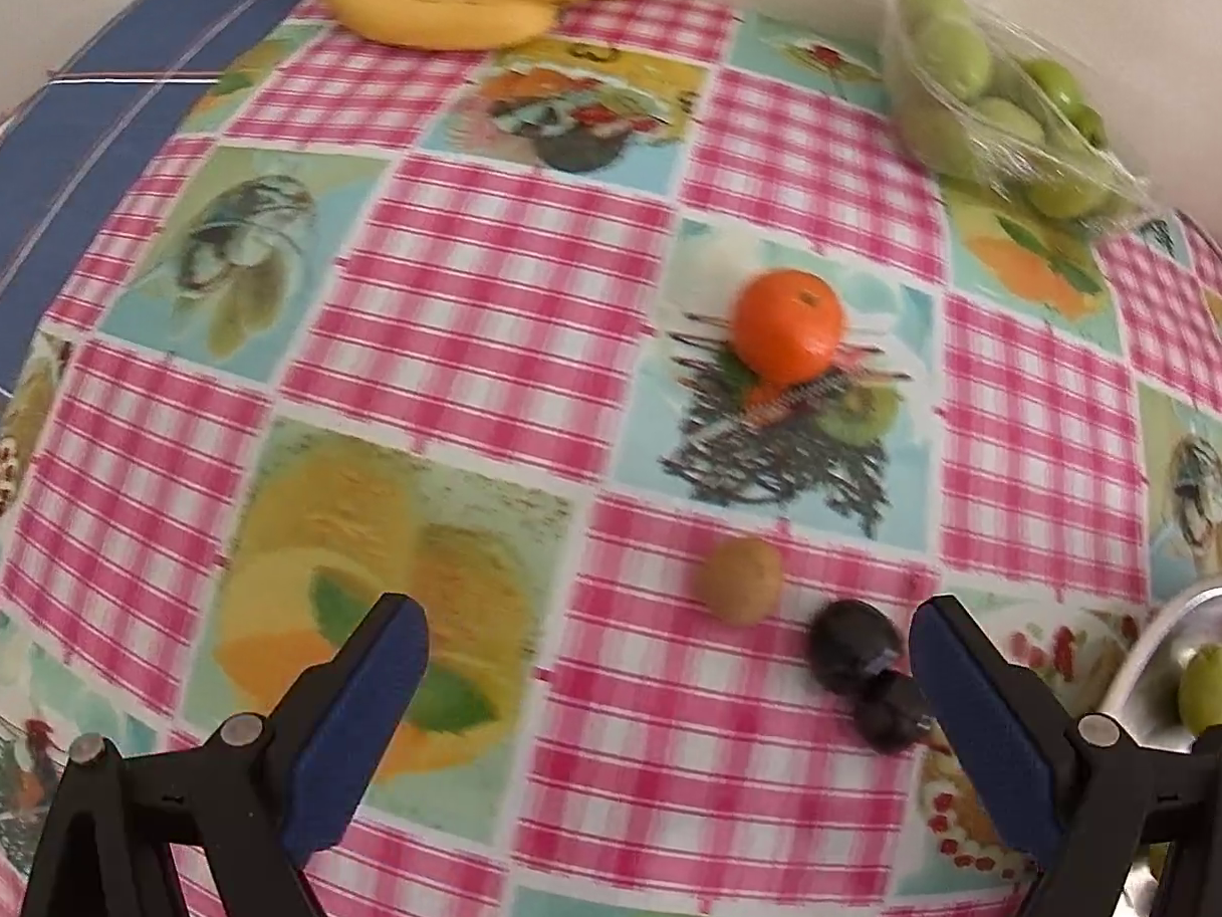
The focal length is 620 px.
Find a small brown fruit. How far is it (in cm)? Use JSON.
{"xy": [737, 581], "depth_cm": 17.1}
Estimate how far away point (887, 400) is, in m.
0.23
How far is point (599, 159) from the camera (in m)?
0.25
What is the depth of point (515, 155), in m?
0.25
